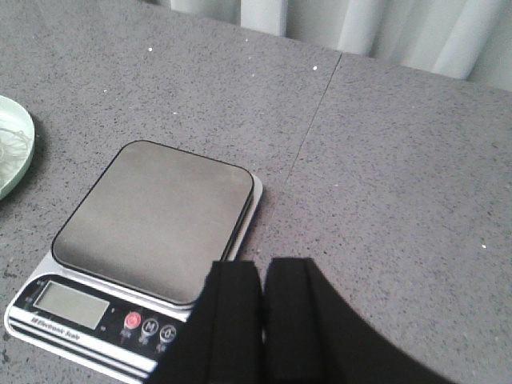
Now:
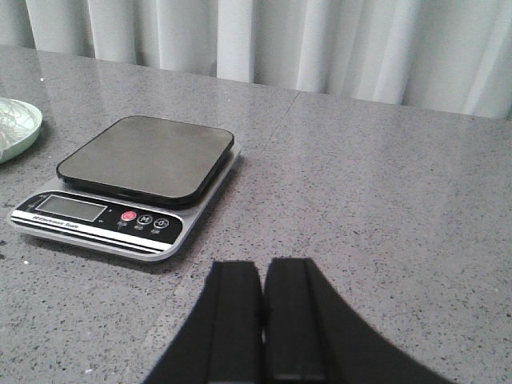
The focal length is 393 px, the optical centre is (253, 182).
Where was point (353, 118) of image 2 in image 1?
[403, 109]
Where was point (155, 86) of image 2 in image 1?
[166, 48]
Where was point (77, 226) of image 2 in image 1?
[78, 337]
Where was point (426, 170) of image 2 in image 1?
[482, 215]
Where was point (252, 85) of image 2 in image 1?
[283, 41]
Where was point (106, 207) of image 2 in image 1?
[108, 304]
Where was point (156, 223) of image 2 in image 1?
[162, 334]
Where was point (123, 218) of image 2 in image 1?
[127, 323]
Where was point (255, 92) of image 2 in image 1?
[286, 56]
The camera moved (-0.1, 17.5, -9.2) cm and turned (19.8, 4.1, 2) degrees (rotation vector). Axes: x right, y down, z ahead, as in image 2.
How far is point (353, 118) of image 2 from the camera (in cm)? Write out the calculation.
Match in image 1: (403, 109)
Lens distortion: small
With the camera's turn undone = (403, 109) rotated by (-19.8, -4.1, -2) degrees = (370, 242)
Shift in y = 242 - 118 = 124 px
Pixels from centre = 242 - 182 = 60 px
Depth = (focal length * move down - pixels from centre * move ahead) / shift = (393 * 17.5 - 60 * (-9.2)) / 124 = (6877.5 - (-552)) / 124 = 7429.5 / 124 = 59.9 cm
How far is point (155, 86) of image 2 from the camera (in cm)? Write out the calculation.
Match in image 1: (166, 48)
Lens distortion: small
With the camera's turn undone = (166, 48) rotated by (-19.8, -4.1, -2) degrees = (139, 191)
Shift in y = 191 - 86 = 105 px
Pixels from centre = 191 - 182 = 9 px
Depth = (focal length * move down - pixels from centre * move ahead) / shift = (393 * 17.5 - 9 * (-9.2)) / 105 = (6877.5 - (-82.8)) / 105 = 6960.3 / 105 = 66.3 cm
